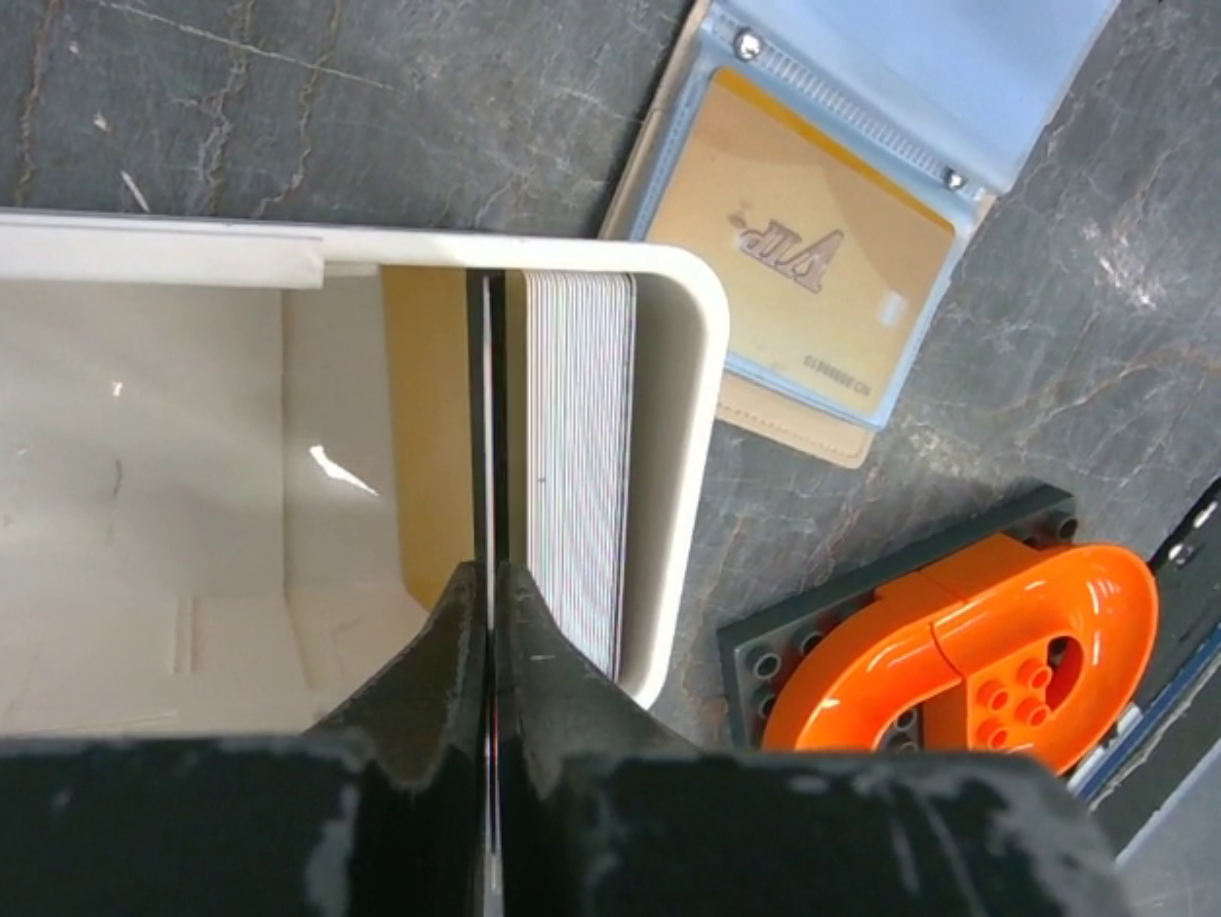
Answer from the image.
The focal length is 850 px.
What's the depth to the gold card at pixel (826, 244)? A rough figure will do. 20 centimetres
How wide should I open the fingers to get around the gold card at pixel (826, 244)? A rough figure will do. 5 centimetres
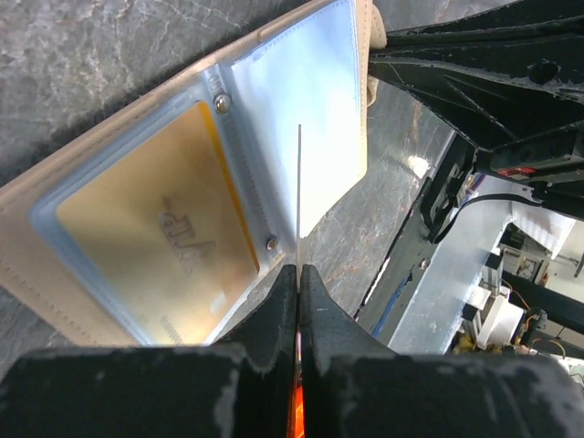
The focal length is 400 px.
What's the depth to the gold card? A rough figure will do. 12 centimetres
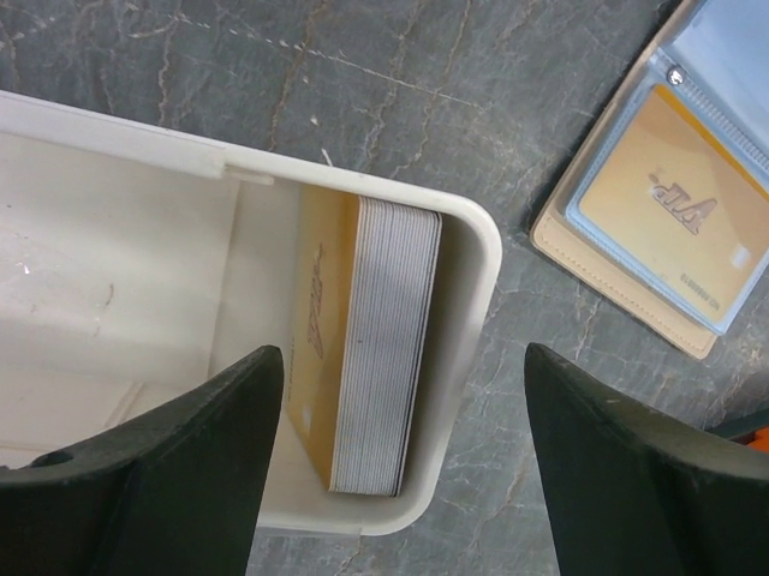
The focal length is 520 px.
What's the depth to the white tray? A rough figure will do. 16 centimetres
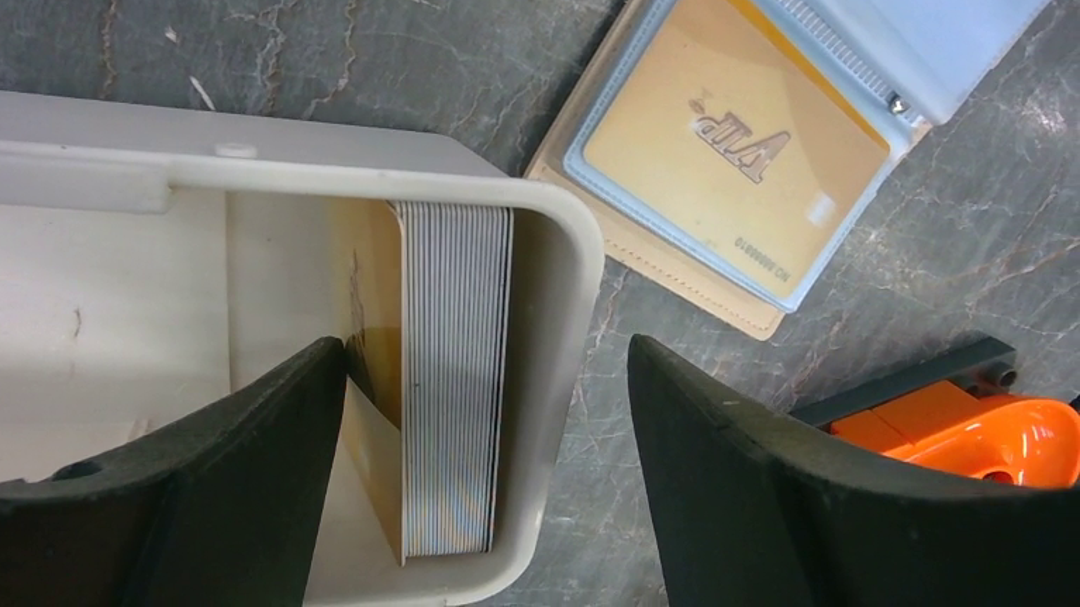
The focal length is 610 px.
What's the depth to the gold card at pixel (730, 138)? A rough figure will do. 16 centimetres
